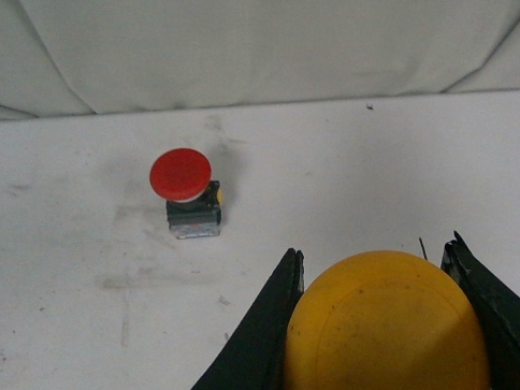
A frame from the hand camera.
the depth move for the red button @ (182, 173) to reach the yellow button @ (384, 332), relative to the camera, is closer
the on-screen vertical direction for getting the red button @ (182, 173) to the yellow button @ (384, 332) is down
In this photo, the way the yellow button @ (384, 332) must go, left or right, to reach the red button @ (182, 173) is left.
